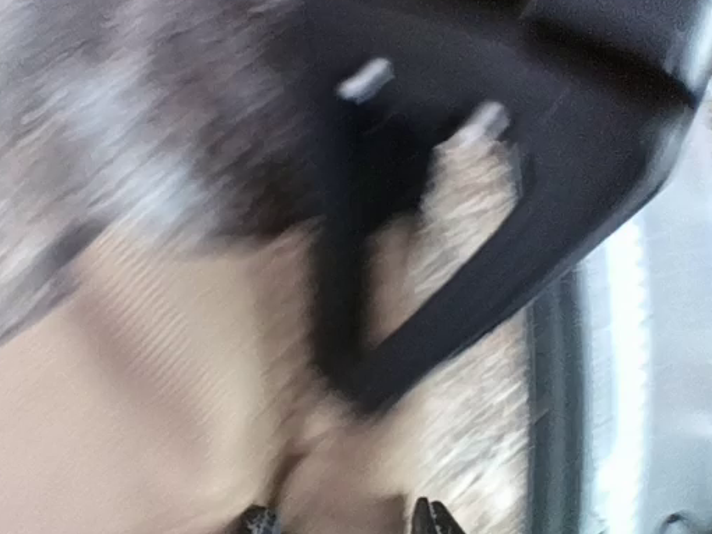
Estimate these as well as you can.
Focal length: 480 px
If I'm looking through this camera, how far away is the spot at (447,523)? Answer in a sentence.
The depth of the spot at (447,523) is 7.9 cm.

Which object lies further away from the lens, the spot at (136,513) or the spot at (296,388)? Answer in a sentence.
Of the pair the spot at (136,513) and the spot at (296,388), the one farther out is the spot at (296,388).

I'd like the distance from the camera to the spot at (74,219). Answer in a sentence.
The range from the camera to the spot at (74,219) is 8.0 cm.

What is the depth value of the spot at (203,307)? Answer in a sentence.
The spot at (203,307) lies at roughly 9.5 cm from the camera.

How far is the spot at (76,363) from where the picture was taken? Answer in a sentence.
Along the camera's viewing axis, the spot at (76,363) is 7.8 cm out.

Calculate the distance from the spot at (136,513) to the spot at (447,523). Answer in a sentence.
A straight line from the spot at (136,513) to the spot at (447,523) would be 6.2 cm long.

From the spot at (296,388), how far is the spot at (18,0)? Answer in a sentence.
The vector from the spot at (296,388) to the spot at (18,0) has a length of 10.7 cm.

